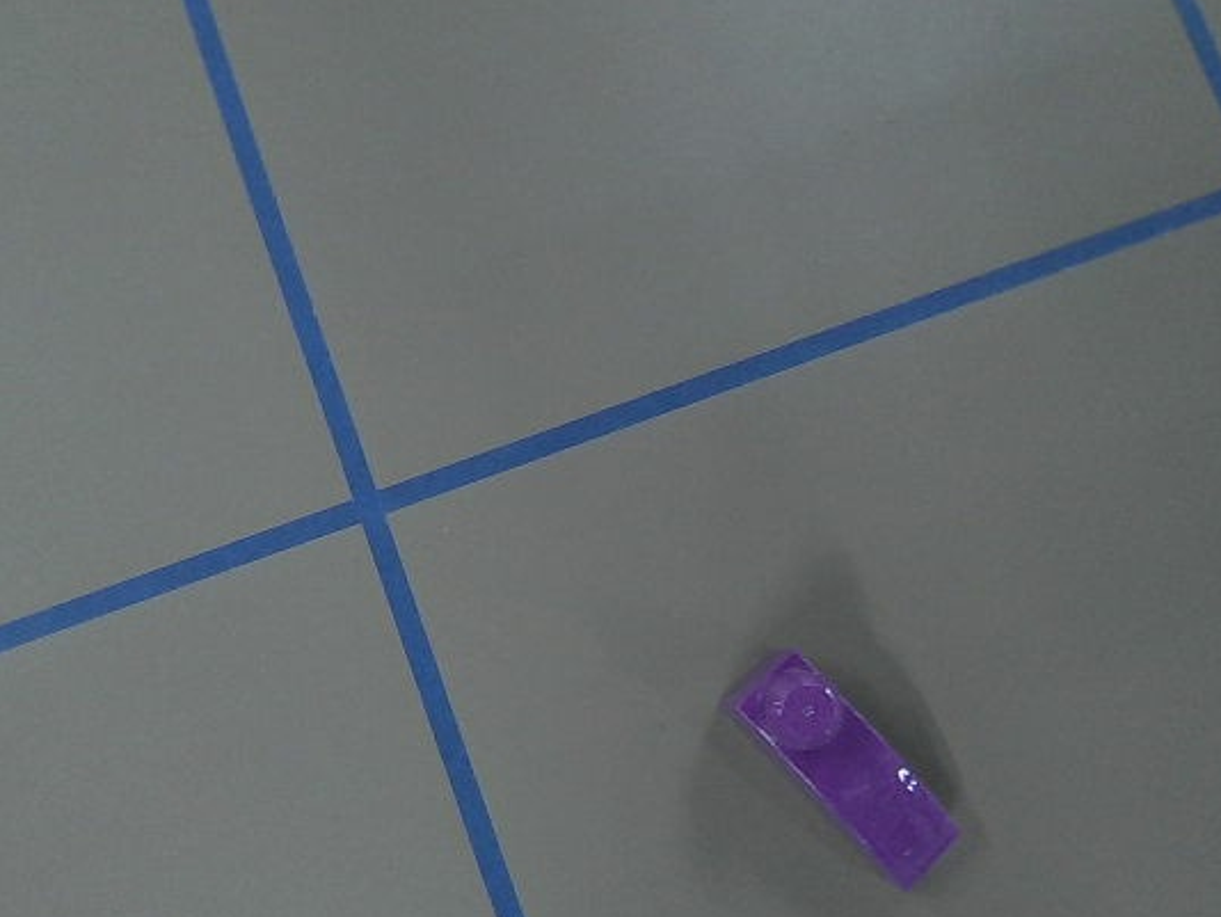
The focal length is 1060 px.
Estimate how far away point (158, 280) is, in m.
0.431
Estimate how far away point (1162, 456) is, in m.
0.434
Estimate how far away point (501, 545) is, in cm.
42.2
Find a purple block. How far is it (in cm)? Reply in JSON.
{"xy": [808, 726], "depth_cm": 36.2}
